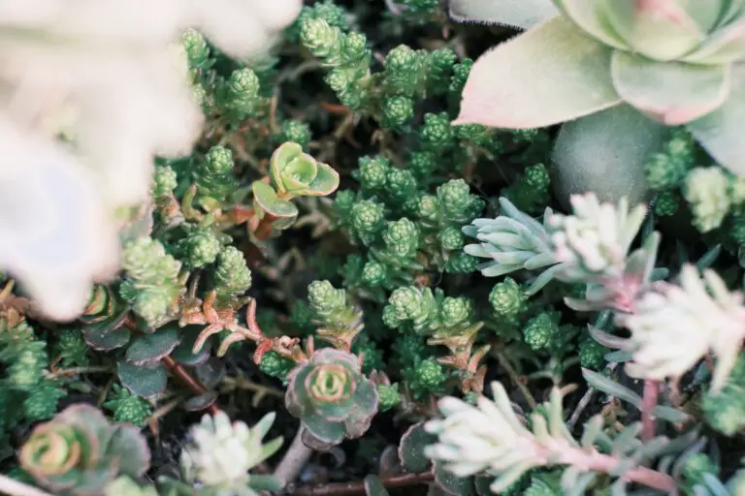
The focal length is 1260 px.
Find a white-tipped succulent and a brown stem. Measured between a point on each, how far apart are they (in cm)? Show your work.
White-tipped succulent: pixel (513, 244), depth ≈ 32.0 cm
Brown stem: pixel (649, 409), depth ≈ 29.7 cm
Gap in the image plane ≈ 4.9 cm
Depth gap = 32.0 - 29.7 = 2.3 cm
Distance = sqrt(gap in the image plane^2 + depth gap^2) = sqrt(4.9^2 + 2.3^2) = 5.4 cm
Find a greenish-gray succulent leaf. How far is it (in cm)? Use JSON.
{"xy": [539, 79], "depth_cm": 31.9}
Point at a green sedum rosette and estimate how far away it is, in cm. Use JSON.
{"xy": [331, 398], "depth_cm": 30.8}
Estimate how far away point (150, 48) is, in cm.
30.8
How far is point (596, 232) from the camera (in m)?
0.280
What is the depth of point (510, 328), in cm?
34.7
